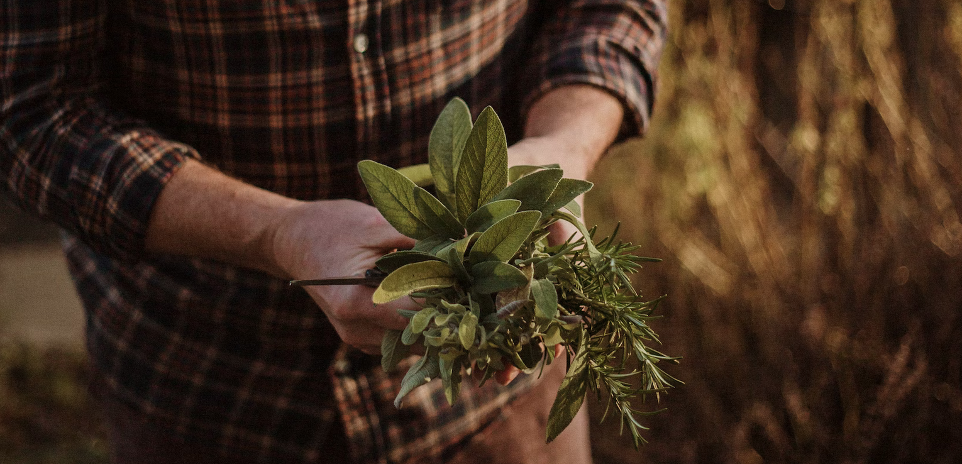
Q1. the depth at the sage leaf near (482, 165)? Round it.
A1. Its depth is about 61 cm.

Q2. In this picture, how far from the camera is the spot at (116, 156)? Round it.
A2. I'd estimate 80 cm.

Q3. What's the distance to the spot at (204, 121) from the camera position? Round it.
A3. About 88 cm.

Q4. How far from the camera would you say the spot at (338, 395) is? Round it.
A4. The camera is 90 cm from the spot at (338, 395).

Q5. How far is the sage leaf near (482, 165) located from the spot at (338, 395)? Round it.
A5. Approximately 39 cm.

